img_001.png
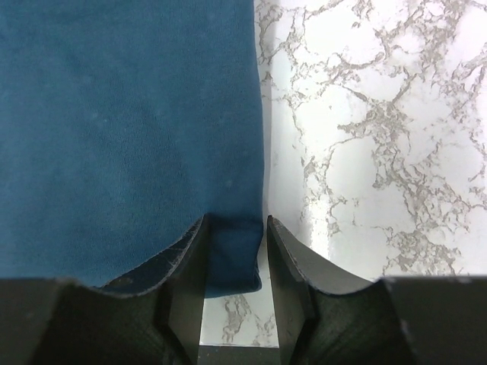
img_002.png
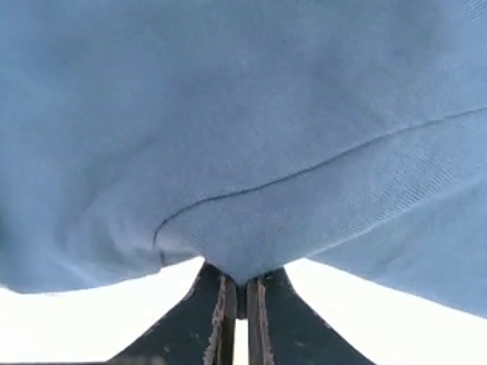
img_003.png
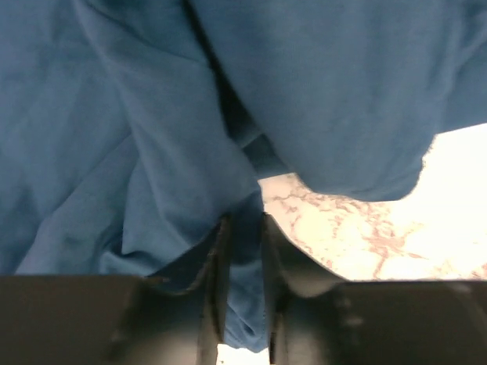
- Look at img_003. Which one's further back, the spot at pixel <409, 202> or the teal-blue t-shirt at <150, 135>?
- The spot at pixel <409, 202>.
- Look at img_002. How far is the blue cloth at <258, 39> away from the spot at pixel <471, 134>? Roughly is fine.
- That's roughly 58mm.
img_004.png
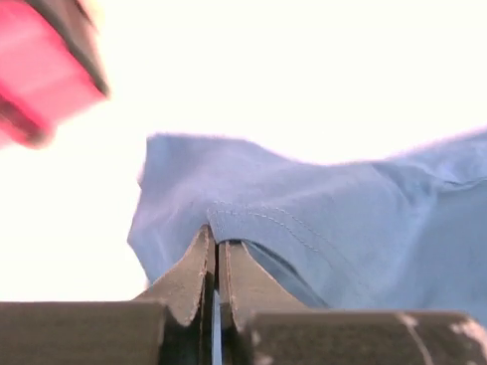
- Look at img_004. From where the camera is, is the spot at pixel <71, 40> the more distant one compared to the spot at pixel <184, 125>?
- no
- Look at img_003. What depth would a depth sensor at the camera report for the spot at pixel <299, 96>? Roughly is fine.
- About 125mm.
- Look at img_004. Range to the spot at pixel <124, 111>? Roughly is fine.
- It's 474mm away.
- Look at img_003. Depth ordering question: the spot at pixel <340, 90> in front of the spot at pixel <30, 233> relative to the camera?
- yes
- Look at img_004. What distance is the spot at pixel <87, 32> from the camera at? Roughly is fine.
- 454mm from the camera.
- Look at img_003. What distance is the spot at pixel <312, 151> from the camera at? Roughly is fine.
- About 136mm.
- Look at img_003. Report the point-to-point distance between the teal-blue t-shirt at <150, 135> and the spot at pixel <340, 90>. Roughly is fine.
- About 84mm, straight-line.
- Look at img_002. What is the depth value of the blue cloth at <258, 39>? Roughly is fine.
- The camera is 151mm from the blue cloth at <258, 39>.
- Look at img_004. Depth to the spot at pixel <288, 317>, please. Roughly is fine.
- Roughly 33mm.
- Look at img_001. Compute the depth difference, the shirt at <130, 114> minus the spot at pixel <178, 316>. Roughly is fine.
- 80mm farther.
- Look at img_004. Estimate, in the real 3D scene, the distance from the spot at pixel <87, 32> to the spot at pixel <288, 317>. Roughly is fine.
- That's roughly 500mm.
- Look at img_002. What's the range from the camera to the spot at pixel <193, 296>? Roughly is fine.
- Depth: 105mm.
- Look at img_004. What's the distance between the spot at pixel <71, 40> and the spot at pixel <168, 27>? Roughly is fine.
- Estimated: 188mm.
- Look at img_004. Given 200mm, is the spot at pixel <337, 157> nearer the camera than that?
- no
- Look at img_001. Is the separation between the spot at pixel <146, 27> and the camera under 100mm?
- no
